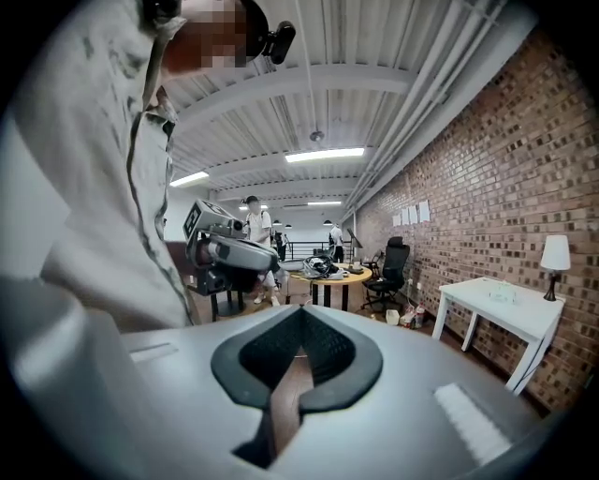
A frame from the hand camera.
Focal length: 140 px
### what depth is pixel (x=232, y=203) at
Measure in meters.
Roughly 4.97 meters from the viewpoint.

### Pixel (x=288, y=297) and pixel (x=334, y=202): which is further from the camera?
Farther: pixel (x=334, y=202)

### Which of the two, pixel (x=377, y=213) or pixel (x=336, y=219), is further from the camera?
Pixel (x=336, y=219), by depth.

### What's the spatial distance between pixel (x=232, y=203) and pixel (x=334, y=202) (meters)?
About 3.71 meters.

